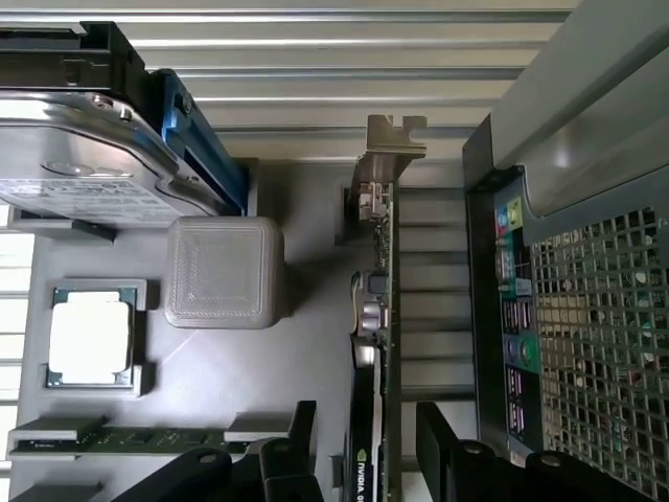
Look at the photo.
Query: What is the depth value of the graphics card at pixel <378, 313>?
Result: About 16.9cm from the camera.
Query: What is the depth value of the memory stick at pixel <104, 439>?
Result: About 21.5cm from the camera.
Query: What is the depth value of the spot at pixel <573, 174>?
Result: About 16.9cm from the camera.
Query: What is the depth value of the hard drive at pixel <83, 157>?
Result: About 12.7cm from the camera.
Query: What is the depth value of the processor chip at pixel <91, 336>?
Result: About 22.3cm from the camera.
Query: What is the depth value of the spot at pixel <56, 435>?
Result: About 20.7cm from the camera.
